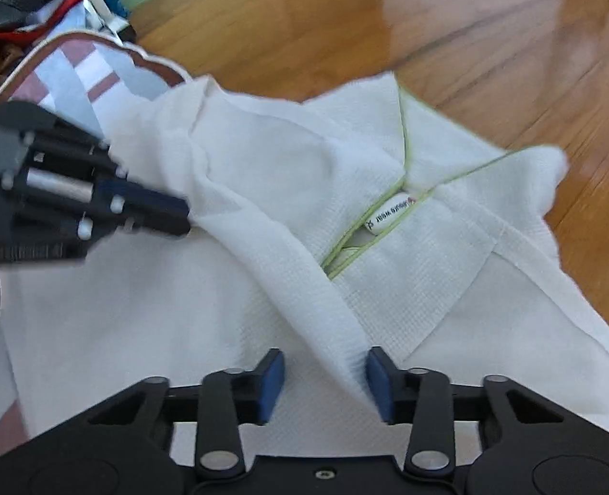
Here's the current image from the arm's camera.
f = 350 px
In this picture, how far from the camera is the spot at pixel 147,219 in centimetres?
Approximately 18.4 centimetres
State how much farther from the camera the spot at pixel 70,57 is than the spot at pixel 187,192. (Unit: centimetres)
Approximately 28.9 centimetres
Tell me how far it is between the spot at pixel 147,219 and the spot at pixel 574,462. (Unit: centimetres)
Approximately 20.4 centimetres
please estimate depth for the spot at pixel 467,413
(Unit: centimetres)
Approximately 8.1 centimetres
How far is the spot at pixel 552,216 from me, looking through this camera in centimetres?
Approximately 20.0 centimetres
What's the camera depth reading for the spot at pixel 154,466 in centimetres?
Approximately 5.0 centimetres
